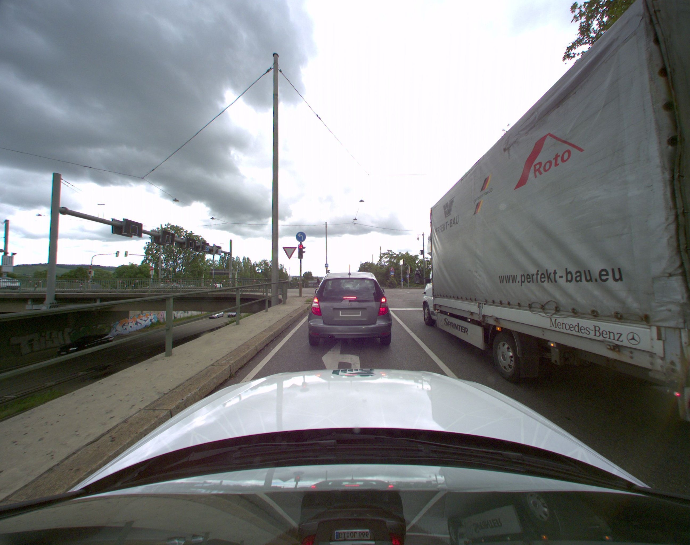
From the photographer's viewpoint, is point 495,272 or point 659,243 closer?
point 659,243

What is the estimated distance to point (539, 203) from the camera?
270 cm

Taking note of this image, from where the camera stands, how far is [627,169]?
5.98ft

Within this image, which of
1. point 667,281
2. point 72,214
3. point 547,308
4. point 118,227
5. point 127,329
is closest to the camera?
point 667,281

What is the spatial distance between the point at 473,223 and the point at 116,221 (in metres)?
27.9

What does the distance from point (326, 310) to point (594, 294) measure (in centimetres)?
399

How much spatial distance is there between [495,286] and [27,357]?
43.2 metres

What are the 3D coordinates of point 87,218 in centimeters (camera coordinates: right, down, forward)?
(-1907, -379, 1874)

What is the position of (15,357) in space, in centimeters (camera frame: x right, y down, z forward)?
(-3363, 855, 2594)

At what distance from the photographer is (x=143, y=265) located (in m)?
61.0

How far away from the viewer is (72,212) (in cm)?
1776

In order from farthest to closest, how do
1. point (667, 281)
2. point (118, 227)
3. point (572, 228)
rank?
point (118, 227) > point (572, 228) > point (667, 281)

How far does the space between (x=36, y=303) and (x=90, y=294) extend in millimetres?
4217

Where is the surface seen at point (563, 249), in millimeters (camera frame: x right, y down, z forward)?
(1993, -198, 2406)

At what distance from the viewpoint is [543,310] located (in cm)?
265

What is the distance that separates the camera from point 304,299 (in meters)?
13.9

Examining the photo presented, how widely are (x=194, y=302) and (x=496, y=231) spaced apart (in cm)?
1995

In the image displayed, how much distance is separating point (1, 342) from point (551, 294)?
4257 centimetres

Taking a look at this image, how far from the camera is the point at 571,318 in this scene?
2326 millimetres

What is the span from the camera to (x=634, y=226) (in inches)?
70.3

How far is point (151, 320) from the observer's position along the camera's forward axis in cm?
4502

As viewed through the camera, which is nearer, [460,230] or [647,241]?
[647,241]

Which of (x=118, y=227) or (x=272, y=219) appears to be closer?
(x=272, y=219)
